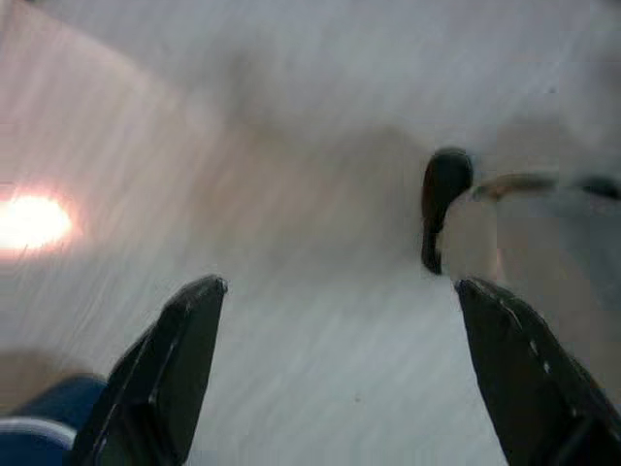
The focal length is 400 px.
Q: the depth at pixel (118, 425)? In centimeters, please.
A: approx. 6.5 centimeters
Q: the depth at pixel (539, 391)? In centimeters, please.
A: approx. 7.3 centimeters
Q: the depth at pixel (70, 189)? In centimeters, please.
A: approx. 59.4 centimeters
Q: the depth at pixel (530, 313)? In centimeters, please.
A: approx. 8.5 centimeters
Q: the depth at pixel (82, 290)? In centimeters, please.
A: approx. 62.0 centimeters
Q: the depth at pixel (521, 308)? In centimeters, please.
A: approx. 8.6 centimeters
